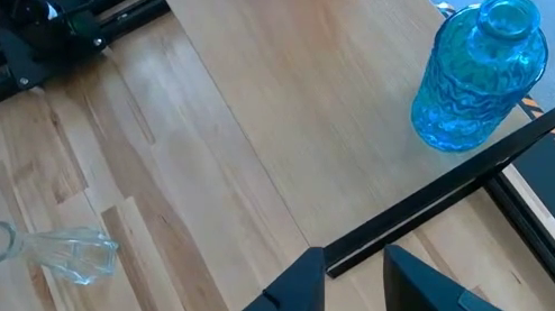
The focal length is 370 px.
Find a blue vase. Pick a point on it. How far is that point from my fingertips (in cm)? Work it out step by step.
Where the fingertips would meet: pixel (354, 262), depth ≈ 10.9 cm
Blue vase: pixel (488, 57), depth ≈ 19.1 cm
Forward = object depth − fingertip depth = 19.1 − 10.9 = 8.2 cm
Right of the fingertips ≈ 7.8 cm
Down from the fingertips ≈ -9.3 cm
Total distance = √(forward² + right² + down²) = √(8.2² + 7.8² + (-9.3)²) = 14.6 cm
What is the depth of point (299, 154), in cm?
28.9
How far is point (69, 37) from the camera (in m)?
0.470
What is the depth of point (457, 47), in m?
0.200
